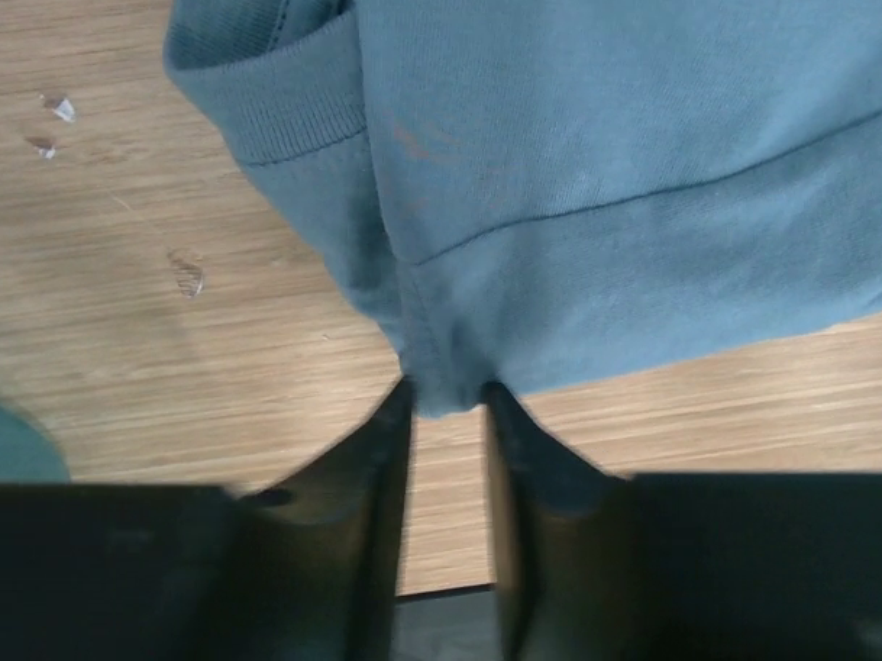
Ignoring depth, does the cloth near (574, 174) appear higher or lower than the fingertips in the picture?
Higher.
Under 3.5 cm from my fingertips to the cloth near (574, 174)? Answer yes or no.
No.
